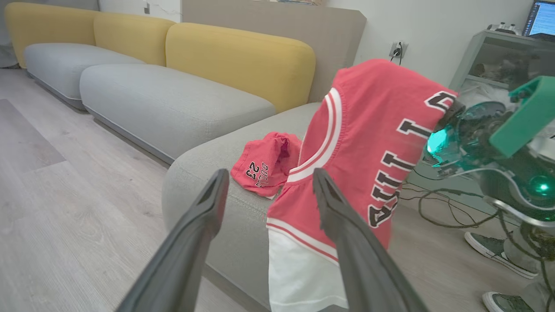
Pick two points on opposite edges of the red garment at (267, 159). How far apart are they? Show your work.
True span ≈ 14.0 cm
Edges: (250, 190), (283, 133)
Span in pixels = √((283 - 250)² + (190 - 133)²) = 66 px
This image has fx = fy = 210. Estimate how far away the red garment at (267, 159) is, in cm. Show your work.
Distance = focal length · true span / span in pixels = 210 · 14.0 / 66 = 44.5 cm
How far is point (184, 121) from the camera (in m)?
0.852
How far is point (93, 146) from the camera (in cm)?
108.4
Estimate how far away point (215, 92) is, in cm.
107.1
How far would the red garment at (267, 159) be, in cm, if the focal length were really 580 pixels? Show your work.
Distance = focal length · true span / span in pixels = 580 · 14.0 / 66 = 123.0 cm
